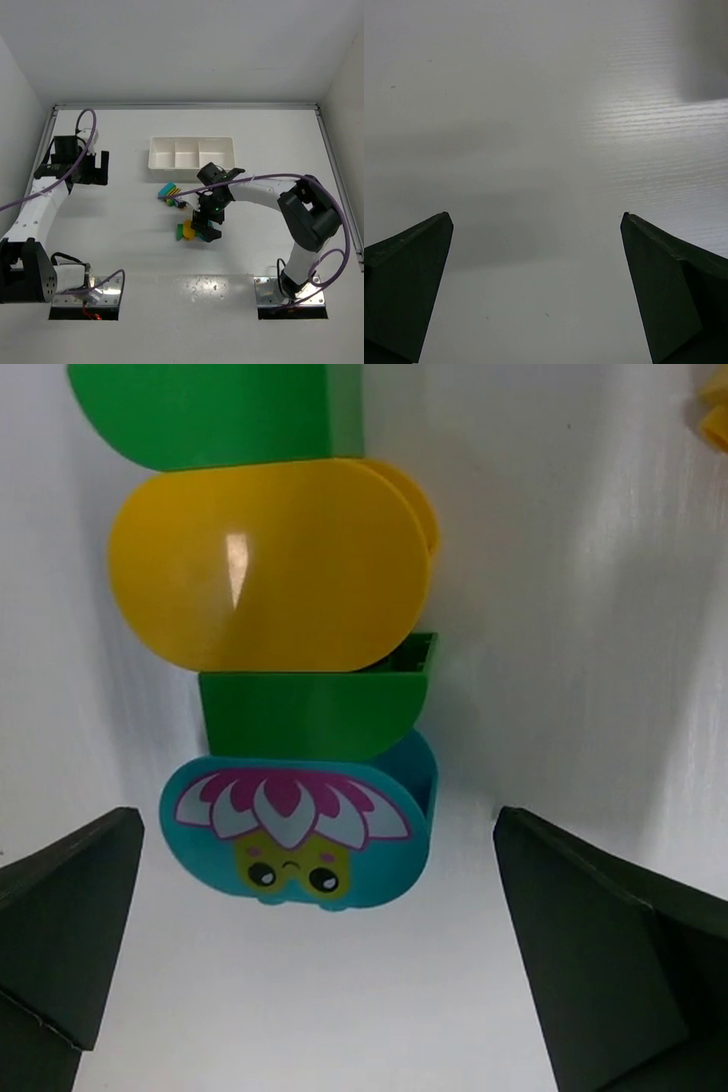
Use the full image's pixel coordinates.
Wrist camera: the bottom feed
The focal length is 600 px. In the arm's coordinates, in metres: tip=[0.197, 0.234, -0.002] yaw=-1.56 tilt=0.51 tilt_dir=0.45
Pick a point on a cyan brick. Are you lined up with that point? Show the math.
Cyan brick: pixel (293, 834)
Spot straight below the gripper: (316, 821)
Offset right in the image ≈ -0.001 m
Offset up in the image ≈ 0.006 m (as if seen from straight overhead; perspective puts the point's pixel below the landing spot)
Image right, in the arm's axes = (cos(yaw), sin(yaw)) = (cos(-1.56), sin(-1.56)) = (0.011, -1.000)
Image up, in the arm's axes = (-sin(yaw), cos(yaw)) = (1.000, 0.011)
Move = offset right × image right + offset up × image up = -0.001 × (0.011, -1.000) + 0.006 × (1.000, 0.011) = (0.006, 0.001) m
New position = tip + move = (0.197, 0.234) + (0.006, 0.001) = (0.203, 0.235) m
Length of the move = √(0.006² + 0.001²) = 0.006 m
Lined up (within 0.02 m)? 0.006 < 0.02, so yes
